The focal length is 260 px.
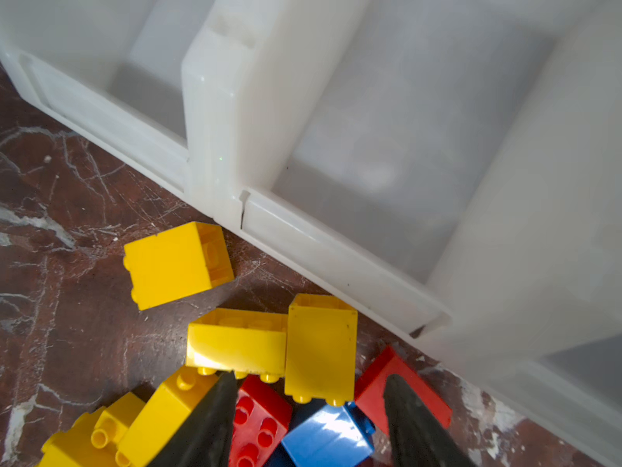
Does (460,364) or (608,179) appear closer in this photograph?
(608,179)

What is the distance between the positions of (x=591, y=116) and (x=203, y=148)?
0.135 meters

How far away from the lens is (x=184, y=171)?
0.385 feet

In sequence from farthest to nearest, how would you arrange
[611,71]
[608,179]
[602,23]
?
[602,23], [611,71], [608,179]

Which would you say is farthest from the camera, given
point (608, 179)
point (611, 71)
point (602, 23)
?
point (602, 23)

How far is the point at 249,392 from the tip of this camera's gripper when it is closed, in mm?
60

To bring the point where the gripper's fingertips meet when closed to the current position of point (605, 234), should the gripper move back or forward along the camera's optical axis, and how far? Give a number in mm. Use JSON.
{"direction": "back", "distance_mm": 24}

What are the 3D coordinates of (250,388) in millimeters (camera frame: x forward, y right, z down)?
(141, -33, 78)

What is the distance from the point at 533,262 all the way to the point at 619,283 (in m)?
0.017

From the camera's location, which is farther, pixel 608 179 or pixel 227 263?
pixel 227 263

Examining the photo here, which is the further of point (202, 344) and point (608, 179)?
point (202, 344)

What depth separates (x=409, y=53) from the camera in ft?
0.493

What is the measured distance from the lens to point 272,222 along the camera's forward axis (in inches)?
4.45

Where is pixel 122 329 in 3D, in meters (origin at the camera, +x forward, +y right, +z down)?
(0.161, -0.117, 0.055)

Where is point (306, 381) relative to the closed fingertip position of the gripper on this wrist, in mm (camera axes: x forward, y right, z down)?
(28, 0, 13)

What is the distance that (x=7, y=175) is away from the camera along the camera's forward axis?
169 mm

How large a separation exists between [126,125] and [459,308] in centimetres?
16.0

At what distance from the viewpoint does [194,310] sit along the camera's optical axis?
0.519ft

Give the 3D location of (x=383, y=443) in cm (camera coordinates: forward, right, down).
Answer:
(15.0, 4.1, 11.1)

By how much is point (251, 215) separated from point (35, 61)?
0.403 feet

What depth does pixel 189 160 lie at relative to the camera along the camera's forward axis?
105 mm

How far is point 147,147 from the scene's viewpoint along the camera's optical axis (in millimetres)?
120

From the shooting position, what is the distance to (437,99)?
149mm

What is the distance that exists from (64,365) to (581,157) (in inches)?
10.72

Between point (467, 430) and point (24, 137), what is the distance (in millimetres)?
318

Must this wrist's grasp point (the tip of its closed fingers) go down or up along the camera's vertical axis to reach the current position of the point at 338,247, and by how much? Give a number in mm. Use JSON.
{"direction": "up", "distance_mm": 45}

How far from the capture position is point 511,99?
0.146 meters
